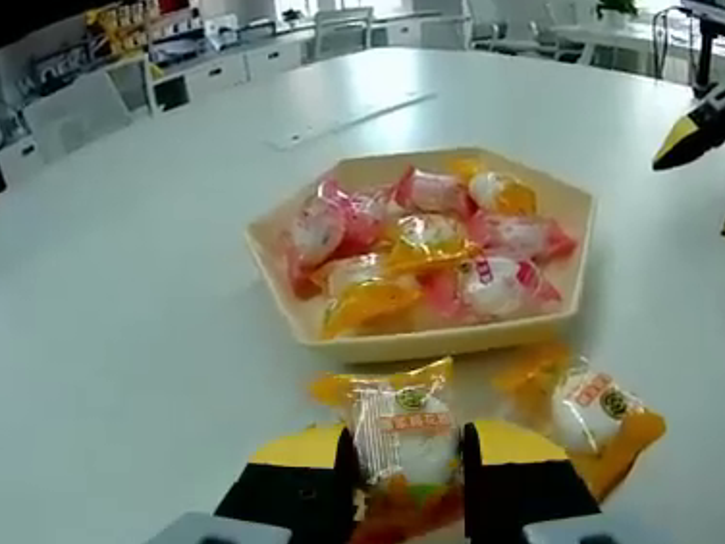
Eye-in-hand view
### Of the tabletop at <68, 336> and the marshmallow packet at <405, 448>, is the latter farther from the camera? Write 1 for yes and 0 for no.
0

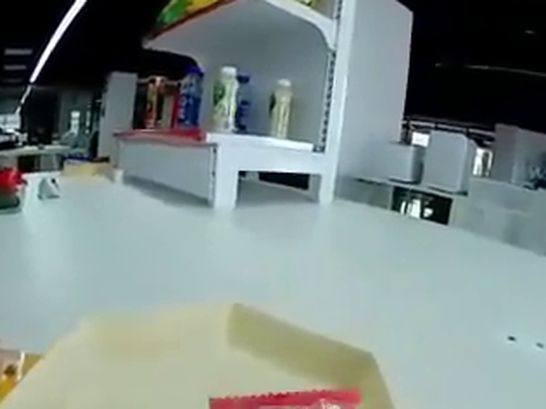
### Of the surface at <97, 111> and the cream hexagonal bowl at <126, 383>, is the latter farther from the camera? Write 1 for yes and 0 for no.
0

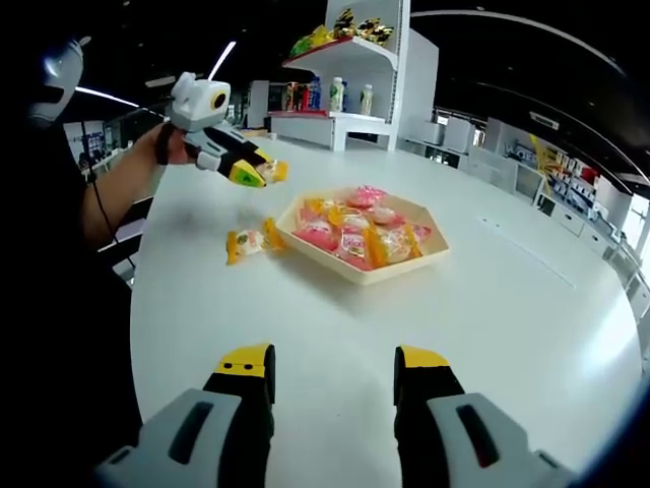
### Of the white table at <488, 336> and the marshmallow at <272, 170>, is the latter farther from the camera? Write 1 for yes and 0 for no.
1

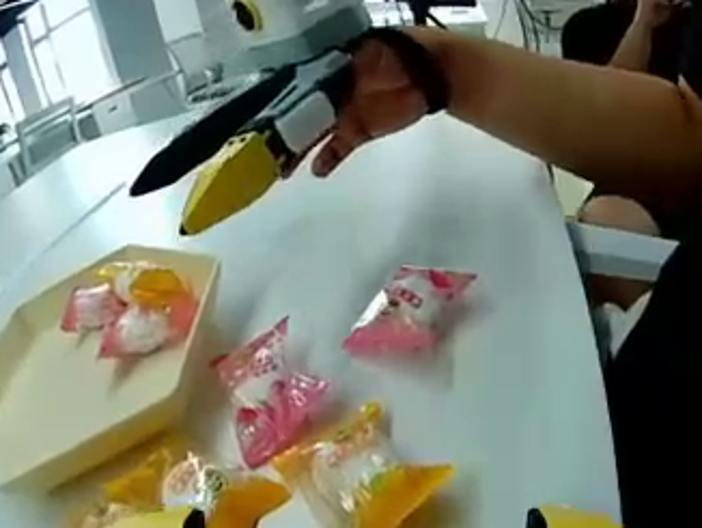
### Of the cream hexagonal bowl at <33, 397> and the white table at <492, 199>, is the latter farther from the camera? Write 1 for yes and 0 for no.
1

